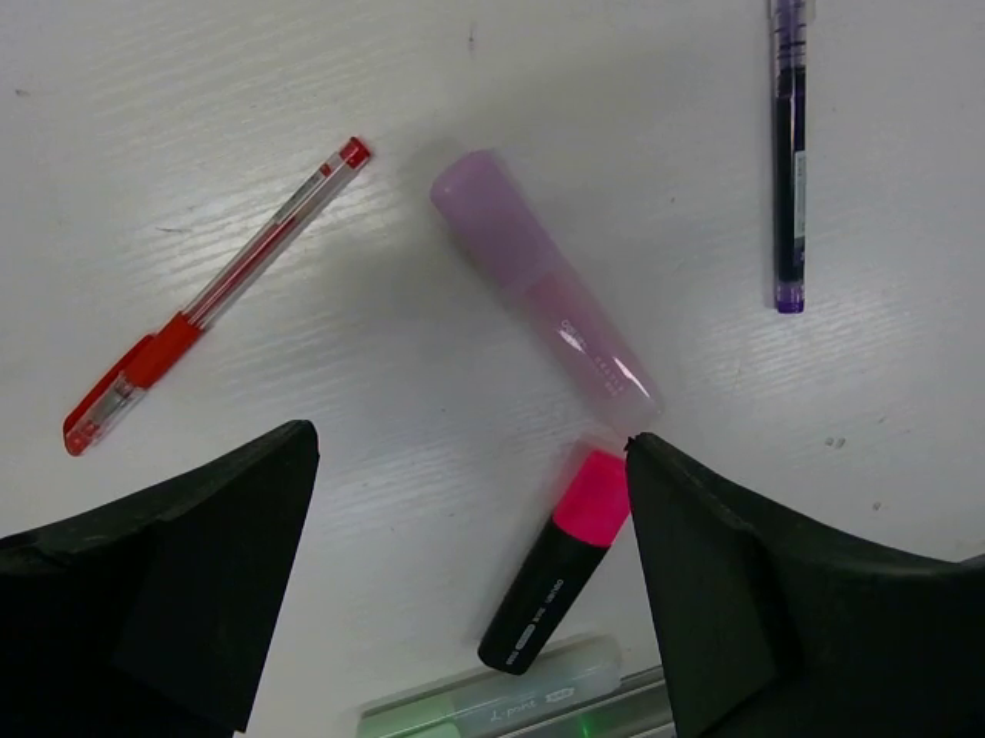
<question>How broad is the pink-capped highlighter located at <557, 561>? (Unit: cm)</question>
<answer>Approximately 2.5 cm</answer>
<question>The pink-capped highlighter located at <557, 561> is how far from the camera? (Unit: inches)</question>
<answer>Approximately 9.3 in</answer>
